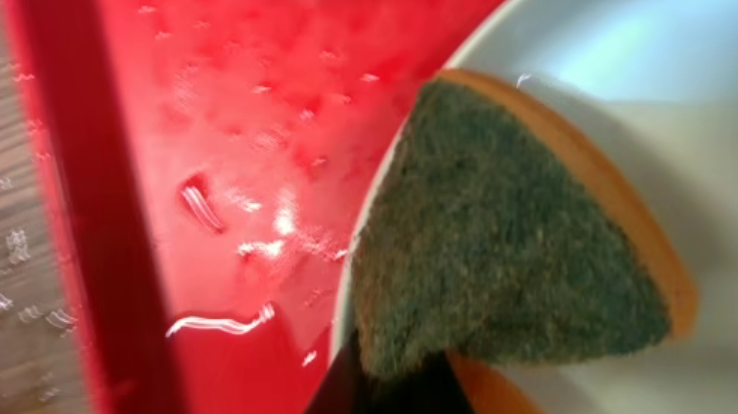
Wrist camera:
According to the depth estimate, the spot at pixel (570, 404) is 10.1 centimeters from the camera.
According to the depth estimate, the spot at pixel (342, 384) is 7.3 centimeters from the camera.
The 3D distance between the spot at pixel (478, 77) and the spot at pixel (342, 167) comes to 3.8 centimeters.
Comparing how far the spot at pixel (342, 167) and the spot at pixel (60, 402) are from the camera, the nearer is the spot at pixel (342, 167).
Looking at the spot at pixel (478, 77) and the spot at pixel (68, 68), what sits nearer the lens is the spot at pixel (478, 77).
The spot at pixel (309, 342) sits 12.2 centimeters from the camera.
